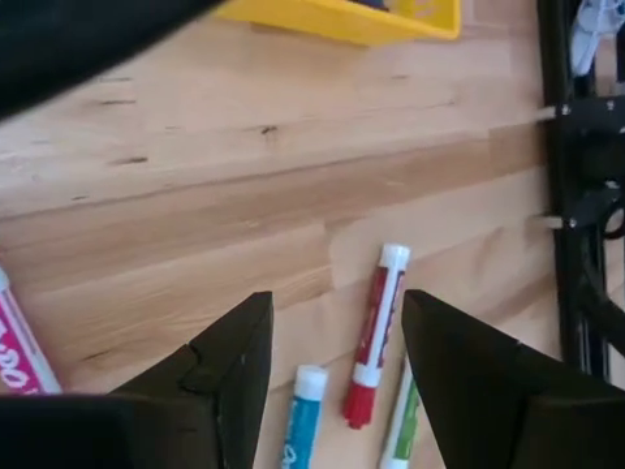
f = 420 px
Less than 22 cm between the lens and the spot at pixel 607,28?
no
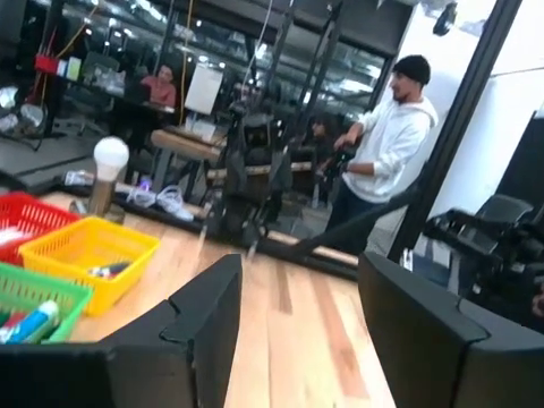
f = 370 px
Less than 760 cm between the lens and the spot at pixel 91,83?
yes
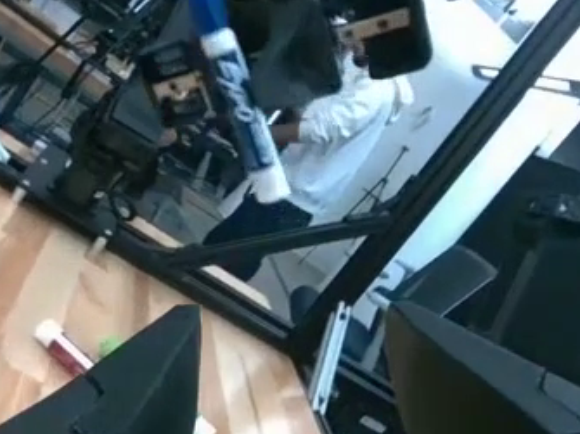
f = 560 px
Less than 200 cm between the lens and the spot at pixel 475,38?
no
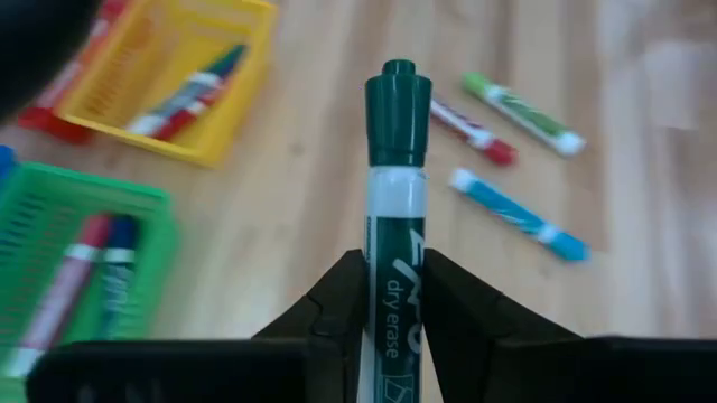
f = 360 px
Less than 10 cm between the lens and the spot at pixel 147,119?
no
